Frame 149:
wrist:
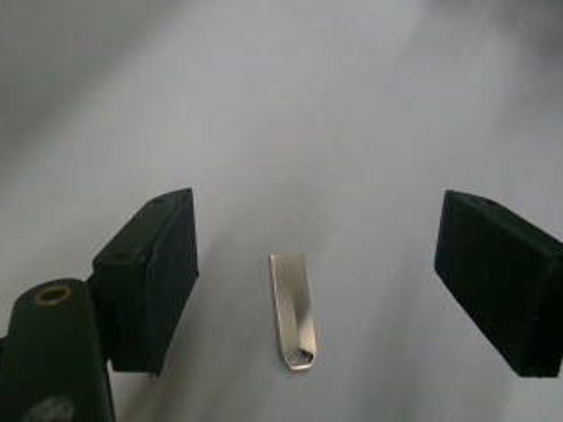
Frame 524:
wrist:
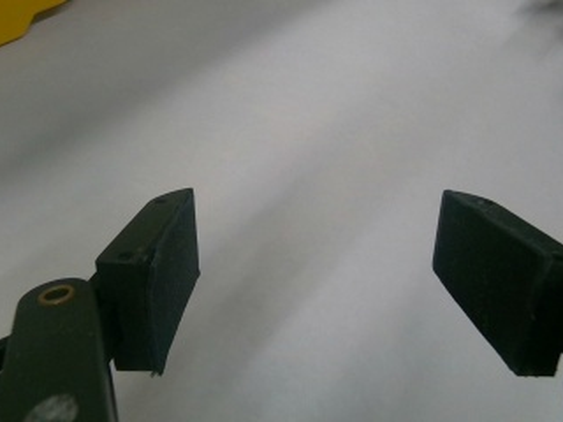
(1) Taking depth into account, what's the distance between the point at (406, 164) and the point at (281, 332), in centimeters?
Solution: 10.8 cm
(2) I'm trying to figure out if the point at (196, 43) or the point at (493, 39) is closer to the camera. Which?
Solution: Closer: the point at (196, 43)
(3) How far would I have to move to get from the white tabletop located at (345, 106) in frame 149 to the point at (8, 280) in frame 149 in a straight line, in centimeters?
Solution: Approximately 14.4 cm.
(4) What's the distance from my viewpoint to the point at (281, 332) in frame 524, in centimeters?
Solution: Roughly 14.4 cm from the viewpoint.
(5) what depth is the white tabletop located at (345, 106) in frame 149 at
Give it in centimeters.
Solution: I'd say 17.2 cm.
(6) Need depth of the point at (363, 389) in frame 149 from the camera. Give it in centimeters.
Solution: 13.0 cm.
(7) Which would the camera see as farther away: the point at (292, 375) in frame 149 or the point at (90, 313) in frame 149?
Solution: The point at (292, 375) in frame 149 is further away.
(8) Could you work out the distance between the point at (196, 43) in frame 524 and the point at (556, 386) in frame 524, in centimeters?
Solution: About 23.2 cm, straight-line.
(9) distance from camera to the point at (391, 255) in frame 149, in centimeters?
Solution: 15.0 cm, roughly.
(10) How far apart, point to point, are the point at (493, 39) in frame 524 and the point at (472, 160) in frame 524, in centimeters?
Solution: Approximately 11.9 cm.
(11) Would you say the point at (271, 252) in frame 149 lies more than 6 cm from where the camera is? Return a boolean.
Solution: true
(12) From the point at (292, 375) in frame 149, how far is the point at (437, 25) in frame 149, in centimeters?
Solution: It comes to 19.0 cm.
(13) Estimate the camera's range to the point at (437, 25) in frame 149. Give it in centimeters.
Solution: Somewhere near 20.4 cm.
